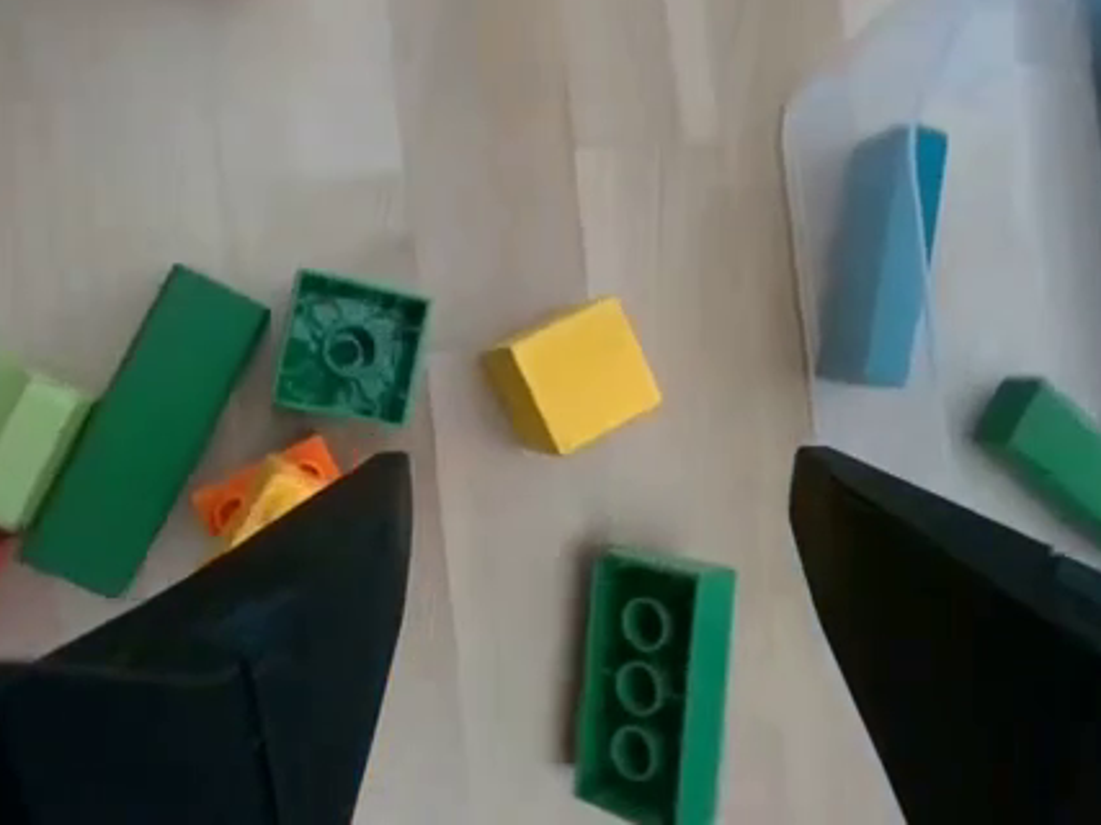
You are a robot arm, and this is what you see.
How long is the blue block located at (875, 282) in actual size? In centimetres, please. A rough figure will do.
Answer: 7 centimetres
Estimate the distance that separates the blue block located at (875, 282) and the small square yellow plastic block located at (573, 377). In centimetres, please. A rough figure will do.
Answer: 9 centimetres
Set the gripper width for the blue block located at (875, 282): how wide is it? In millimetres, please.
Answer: 25 millimetres
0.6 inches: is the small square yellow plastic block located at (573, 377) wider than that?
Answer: yes
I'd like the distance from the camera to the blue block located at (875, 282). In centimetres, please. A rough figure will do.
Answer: 23 centimetres
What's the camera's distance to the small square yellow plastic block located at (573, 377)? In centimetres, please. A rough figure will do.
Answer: 20 centimetres
